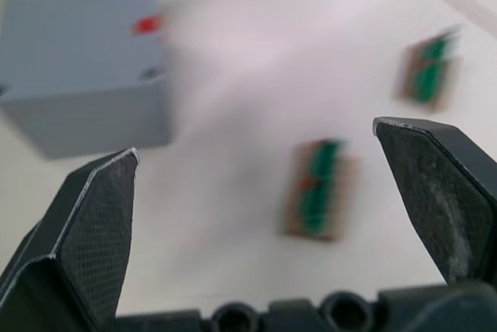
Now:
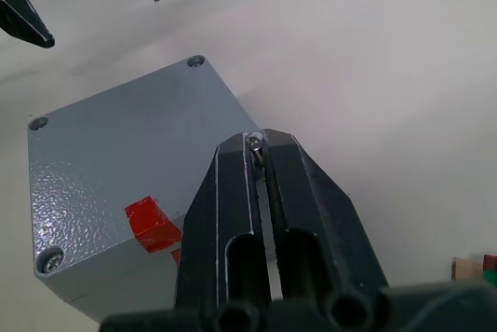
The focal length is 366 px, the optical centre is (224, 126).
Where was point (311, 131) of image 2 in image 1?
[214, 47]
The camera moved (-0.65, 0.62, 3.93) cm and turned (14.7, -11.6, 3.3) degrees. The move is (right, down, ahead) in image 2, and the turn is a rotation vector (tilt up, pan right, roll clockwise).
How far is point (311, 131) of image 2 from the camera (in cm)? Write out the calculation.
Same point in image 1: (214, 47)
Lens distortion: small
With the camera's turn undone = (214, 47) rotated by (-14.7, 11.6, -3.3) degrees = (287, 140)
Shift in x = 287 - 311 = -24 px
Pixels from centre = 287 - 224 = 63 px
Depth = (focal length * move right - pixels from centre * move ahead) / shift = (366 * (-0.65) - 63 * 3.93) / (-24) = (-237.9 - 247.59) / (-24) = -485.49 / (-24) = 20.2 cm
